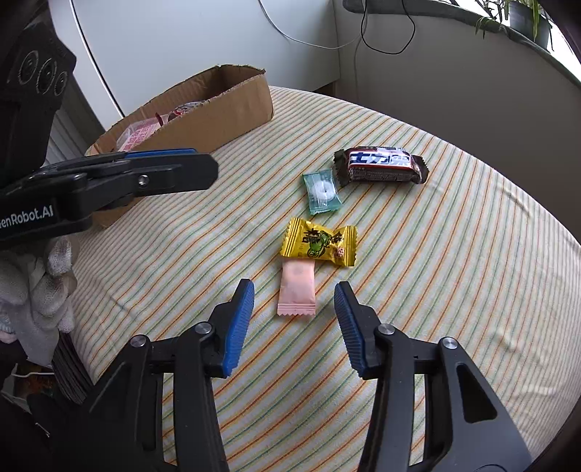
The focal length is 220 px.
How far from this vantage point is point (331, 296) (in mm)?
130

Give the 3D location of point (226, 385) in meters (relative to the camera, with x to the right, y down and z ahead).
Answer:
(-0.038, 0.092, 0.104)

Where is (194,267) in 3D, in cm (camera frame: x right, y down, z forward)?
(-7.1, 2.7, 15.2)

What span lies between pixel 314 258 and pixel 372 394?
0.090m

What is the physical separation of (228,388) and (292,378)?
39 mm

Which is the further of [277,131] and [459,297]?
[277,131]

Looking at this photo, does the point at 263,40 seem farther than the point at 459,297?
Yes

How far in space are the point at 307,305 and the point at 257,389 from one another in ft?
0.192

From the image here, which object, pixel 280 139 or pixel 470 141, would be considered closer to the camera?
pixel 280 139

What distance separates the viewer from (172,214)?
0.613ft

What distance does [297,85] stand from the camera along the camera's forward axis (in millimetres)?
515

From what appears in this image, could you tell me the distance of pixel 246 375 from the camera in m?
0.107

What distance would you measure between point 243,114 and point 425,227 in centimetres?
21.0

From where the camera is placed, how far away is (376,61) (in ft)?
1.504

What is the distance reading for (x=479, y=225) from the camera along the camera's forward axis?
0.133 m

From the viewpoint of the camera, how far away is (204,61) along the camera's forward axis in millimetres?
313

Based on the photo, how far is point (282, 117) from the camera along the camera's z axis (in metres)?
0.250

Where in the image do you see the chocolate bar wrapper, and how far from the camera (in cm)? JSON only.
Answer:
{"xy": [380, 165], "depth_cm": 15.6}
